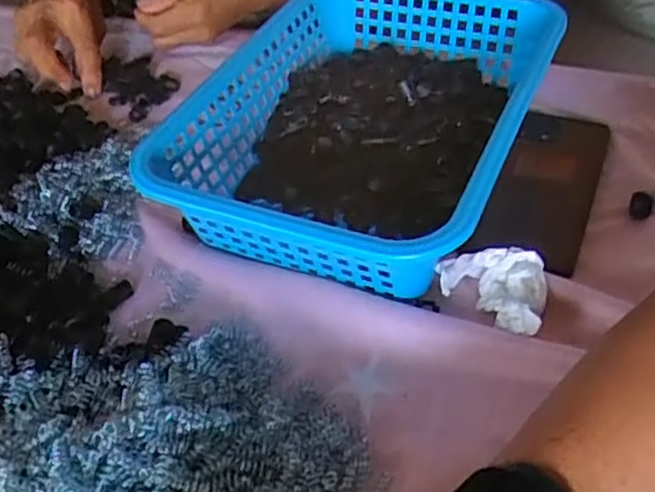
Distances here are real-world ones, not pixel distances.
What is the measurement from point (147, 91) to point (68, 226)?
18.7 cm

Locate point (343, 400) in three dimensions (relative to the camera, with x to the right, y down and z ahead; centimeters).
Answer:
(0.9, 8.6, 37.9)

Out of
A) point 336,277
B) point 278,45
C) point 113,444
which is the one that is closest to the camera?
point 113,444

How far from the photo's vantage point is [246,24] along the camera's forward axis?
2.339 feet

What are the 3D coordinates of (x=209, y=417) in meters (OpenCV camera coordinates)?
(-0.061, 0.088, 0.351)

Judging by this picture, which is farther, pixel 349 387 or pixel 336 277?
pixel 336 277

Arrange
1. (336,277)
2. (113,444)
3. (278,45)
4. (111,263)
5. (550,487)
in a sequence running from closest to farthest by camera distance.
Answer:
(550,487), (113,444), (336,277), (111,263), (278,45)

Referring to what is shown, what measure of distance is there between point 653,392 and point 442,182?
0.218 metres

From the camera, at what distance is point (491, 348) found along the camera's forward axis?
0.381 metres

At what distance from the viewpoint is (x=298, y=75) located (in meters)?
0.550

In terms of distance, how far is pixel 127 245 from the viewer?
18.99 inches

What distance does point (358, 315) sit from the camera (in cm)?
40.9

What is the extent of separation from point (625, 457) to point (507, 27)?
0.375m

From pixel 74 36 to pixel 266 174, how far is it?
250mm

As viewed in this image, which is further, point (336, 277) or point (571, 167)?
point (571, 167)

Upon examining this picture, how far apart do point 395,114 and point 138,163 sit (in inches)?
7.63

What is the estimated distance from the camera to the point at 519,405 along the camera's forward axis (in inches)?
14.34

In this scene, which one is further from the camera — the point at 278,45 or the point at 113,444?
the point at 278,45

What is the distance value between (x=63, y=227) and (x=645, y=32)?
1414 mm

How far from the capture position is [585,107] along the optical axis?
1.792ft

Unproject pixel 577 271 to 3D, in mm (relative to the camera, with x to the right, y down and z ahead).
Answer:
(157, 16, 426)

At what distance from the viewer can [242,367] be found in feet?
1.284

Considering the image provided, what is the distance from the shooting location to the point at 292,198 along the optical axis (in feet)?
1.594
